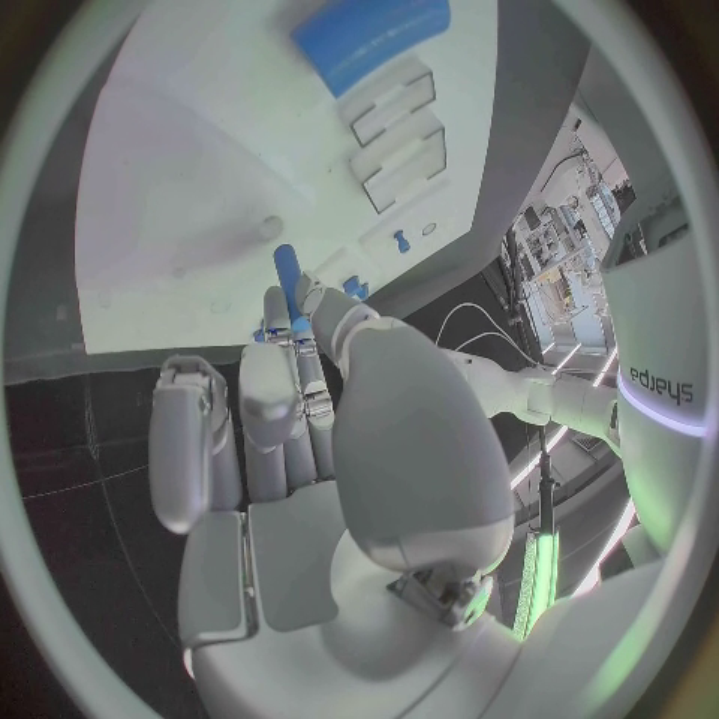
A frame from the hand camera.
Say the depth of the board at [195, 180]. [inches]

approx. 3.1 in

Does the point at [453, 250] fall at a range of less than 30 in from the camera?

yes

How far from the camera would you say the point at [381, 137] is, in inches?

approx. 3.8 in

